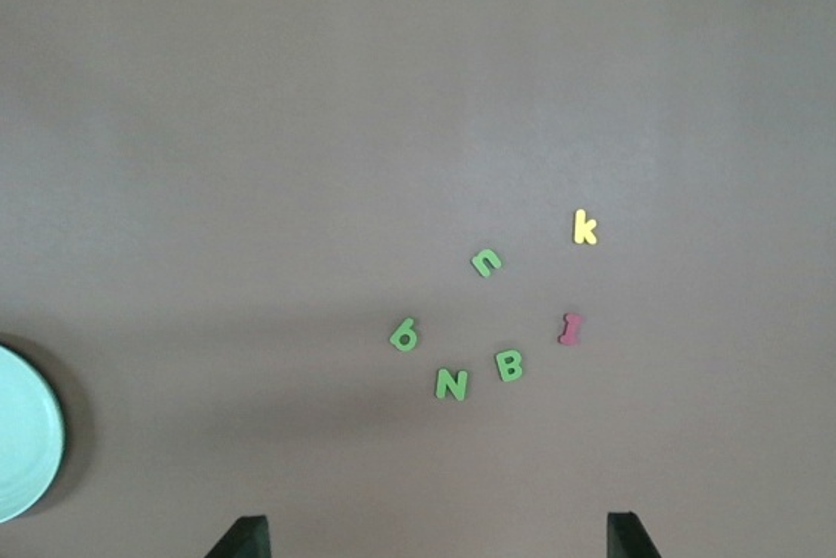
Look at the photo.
The gripper needs to line up with the red letter located at (572, 328); what side-to-side move does that take?
1. right by 113 mm
2. left by 113 mm
=> 1. right by 113 mm
Determine the axial distance between the fingertips and the red letter located at (572, 328).
1. 429 mm
2. 256 mm
=> 1. 429 mm
